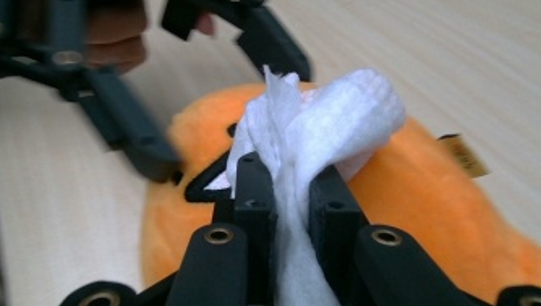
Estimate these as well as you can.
What distance separates the white tissue at (324, 130) from the camera (centimeters)?
9.5
Report the point-to-point distance between point (156, 297) and the white tissue at (324, 130). (Unit: centimeters)
5.7
In this picture, how far from the camera is point (428, 263) (centimeters)?
6.2
what depth is point (156, 297) at
(Unit: centimeters)
6.2
What's the distance from my viewpoint to point (470, 52) (centimeters)?
29.4
Point (339, 258) vs point (407, 109), which is nearer the lens?
point (339, 258)
Does the gap between the lens and point (462, 57) exceed 14cm? (yes/no)
Yes
Kindly provide the distance between point (407, 109) and point (339, 258). (Unit: centimeters)
20.4
